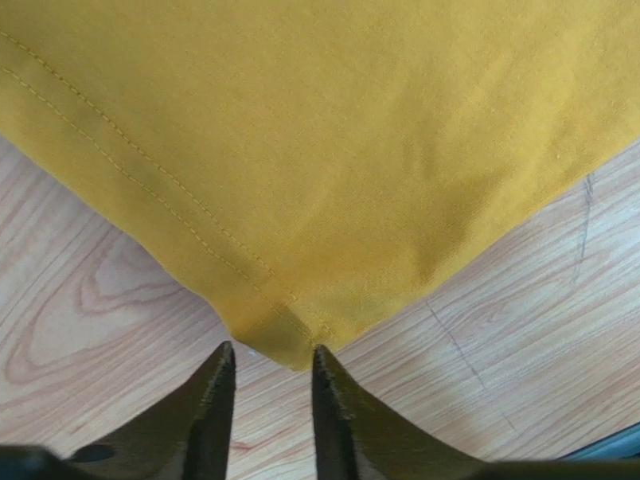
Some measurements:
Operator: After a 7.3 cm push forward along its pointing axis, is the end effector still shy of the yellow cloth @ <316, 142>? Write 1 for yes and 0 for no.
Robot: 0
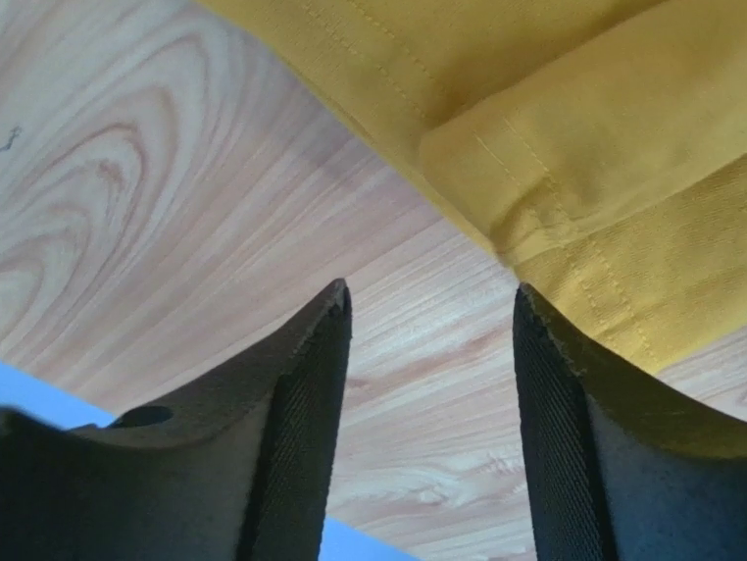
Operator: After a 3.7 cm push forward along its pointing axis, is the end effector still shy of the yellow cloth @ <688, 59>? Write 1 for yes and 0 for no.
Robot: 0
